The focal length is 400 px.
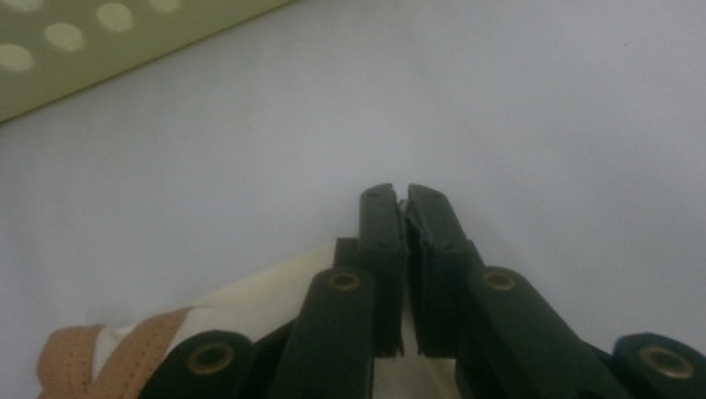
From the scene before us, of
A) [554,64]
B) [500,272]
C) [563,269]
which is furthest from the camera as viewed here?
[554,64]

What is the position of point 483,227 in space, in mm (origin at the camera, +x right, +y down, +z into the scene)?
(37, 8, 112)

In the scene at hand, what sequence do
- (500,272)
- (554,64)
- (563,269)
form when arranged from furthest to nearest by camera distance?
(554,64) > (563,269) > (500,272)

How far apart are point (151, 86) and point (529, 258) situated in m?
0.131

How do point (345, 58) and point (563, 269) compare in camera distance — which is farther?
point (345, 58)

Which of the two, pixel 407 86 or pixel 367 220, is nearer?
pixel 367 220

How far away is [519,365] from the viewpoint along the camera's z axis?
50 mm

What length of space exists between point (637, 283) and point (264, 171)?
0.110 metres

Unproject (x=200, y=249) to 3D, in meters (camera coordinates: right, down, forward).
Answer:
(-0.044, 0.014, 0.114)

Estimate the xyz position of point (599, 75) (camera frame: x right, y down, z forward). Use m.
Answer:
(0.081, -0.041, 0.126)

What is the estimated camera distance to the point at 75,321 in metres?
0.110

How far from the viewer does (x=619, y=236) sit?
0.357 ft

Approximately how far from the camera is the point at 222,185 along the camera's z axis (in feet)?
0.395

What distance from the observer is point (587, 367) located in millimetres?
50

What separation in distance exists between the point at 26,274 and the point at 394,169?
0.110 m

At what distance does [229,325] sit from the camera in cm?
8.8

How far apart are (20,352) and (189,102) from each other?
0.084 meters

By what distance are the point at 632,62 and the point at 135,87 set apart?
0.166 m

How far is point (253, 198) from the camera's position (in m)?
0.118

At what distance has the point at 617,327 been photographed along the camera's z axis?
0.332 ft

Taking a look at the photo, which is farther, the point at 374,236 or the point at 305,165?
the point at 305,165

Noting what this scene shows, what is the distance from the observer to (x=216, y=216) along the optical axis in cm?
11.7

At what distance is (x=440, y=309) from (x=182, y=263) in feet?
0.248
